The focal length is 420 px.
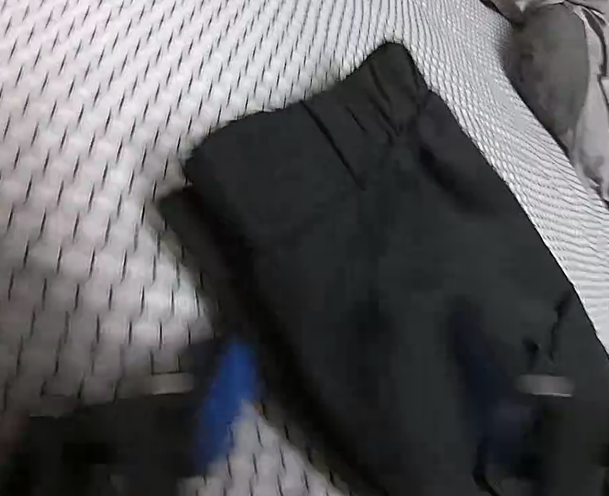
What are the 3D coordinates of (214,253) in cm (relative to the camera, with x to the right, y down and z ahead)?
(-2.9, 0.2, 13.7)

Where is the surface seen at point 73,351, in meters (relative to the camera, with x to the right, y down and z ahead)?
(-0.066, 0.030, 0.105)

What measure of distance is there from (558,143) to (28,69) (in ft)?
1.794

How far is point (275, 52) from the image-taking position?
19.8cm

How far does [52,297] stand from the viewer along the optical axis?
10.6cm

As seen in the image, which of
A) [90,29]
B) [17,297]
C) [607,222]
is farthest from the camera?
[607,222]

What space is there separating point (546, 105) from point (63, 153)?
1.732 ft

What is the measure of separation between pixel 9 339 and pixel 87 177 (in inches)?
2.25

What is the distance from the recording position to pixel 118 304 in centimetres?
11.9

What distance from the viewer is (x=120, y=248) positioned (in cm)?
12.4

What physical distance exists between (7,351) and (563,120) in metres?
0.572

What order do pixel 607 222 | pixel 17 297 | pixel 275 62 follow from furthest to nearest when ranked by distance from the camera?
pixel 607 222
pixel 275 62
pixel 17 297

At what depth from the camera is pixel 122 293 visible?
0.394 ft

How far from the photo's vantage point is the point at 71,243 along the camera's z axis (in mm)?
114

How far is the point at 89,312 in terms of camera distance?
0.367 feet

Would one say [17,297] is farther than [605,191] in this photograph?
No

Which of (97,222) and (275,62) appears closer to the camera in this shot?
(97,222)

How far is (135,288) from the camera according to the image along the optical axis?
0.123 m

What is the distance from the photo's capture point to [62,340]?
4.09 inches

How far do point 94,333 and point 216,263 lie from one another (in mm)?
47

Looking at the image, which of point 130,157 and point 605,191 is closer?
point 130,157

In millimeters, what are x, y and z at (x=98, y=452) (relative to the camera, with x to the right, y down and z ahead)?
(-40, 39, 67)

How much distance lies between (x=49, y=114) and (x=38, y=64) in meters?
0.022
